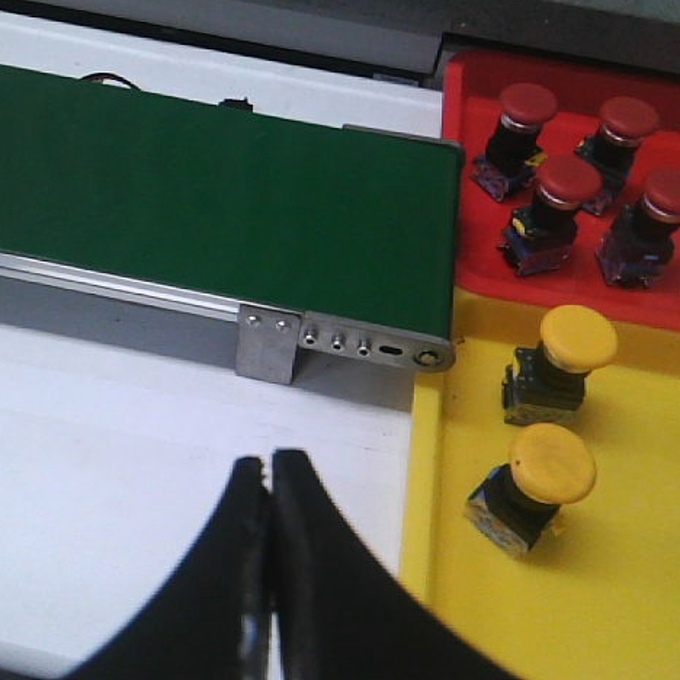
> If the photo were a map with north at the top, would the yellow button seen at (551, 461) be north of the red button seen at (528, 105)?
No
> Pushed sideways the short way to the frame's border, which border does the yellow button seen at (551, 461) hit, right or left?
Right
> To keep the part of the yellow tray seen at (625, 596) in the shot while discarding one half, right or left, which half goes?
Left
